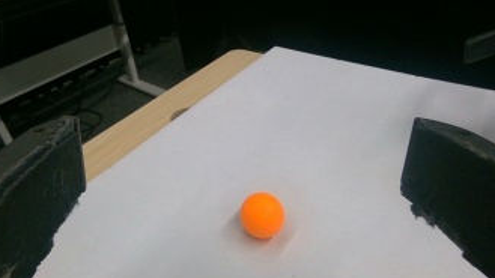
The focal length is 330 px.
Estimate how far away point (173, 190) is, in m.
0.37
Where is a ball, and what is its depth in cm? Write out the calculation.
Pixel: (264, 217)
Endpoints: (261, 191), (261, 239)
Apparent span = 239 − 191 = 48 px
Real span ≈ 4.1 cm
Distance = focal length × real span ÷ apparent span = 330 × 4.1 ÷ 48 = 28.2 cm
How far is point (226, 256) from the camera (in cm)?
29.4
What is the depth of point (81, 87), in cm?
204.1
